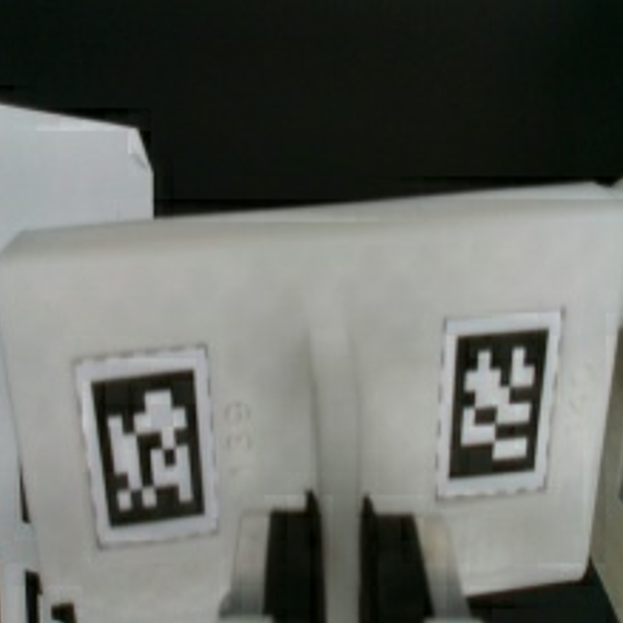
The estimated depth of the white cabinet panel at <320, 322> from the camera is 0.110 meters.
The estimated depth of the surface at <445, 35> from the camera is 0.141 meters.
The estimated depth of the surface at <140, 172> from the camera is 0.161 meters.
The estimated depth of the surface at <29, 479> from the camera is 0.114 meters.
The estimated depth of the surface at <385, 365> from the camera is 0.113 meters.
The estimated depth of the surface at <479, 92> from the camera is 0.142 meters.
